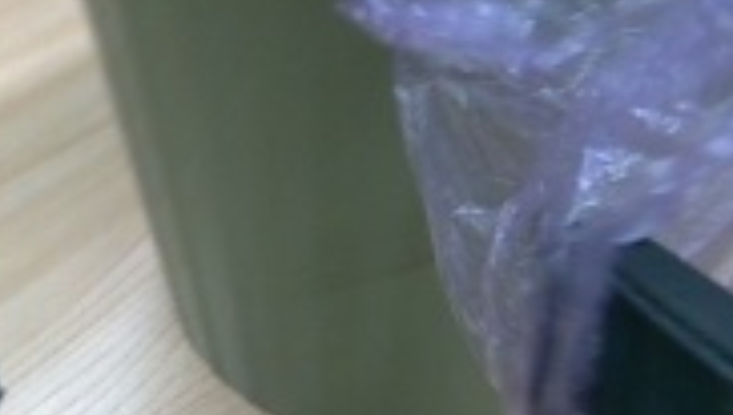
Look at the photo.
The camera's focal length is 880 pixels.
What's the length of the vector from the surface at column 62, row 14 to the surface at column 722, row 94? Reply in plain English.
Answer:
The actual distance between the surface at column 62, row 14 and the surface at column 722, row 94 is close to 0.388 m.
I'd like the distance from the camera to the surface at column 74, row 139. Reply in plain English.
Answer:
As far as I can tell, the surface at column 74, row 139 is 0.355 m from the camera.
What's the distance to the surface at column 50, row 98 from the camera position? Reply in plain English.
Answer:
The surface at column 50, row 98 lies at roughly 0.374 m from the camera.
Can you see whether the surface at column 122, row 106 or the surface at column 14, row 219 is farther from the camera? Reply in plain English.
Answer:
Measured from the camera, the farther of the surface at column 122, row 106 and the surface at column 14, row 219 is the surface at column 14, row 219.
Estimate the camera's range to the surface at column 730, row 376. Reply in plain English.
Answer:
In this image, the depth of the surface at column 730, row 376 is roughly 0.075 m.
Quick one: the surface at column 722, row 94 or the surface at column 62, row 14, which is farther out from the camera? Reply in plain English.
Answer:
Of the surface at column 62, row 14 and the surface at column 722, row 94, the camera is farther from the surface at column 62, row 14.
So how far is the surface at column 50, row 98 from the surface at column 730, row 376? Reply in plain English.
Answer:
Going straight from the surface at column 50, row 98 to the surface at column 730, row 376 covers 0.349 m.
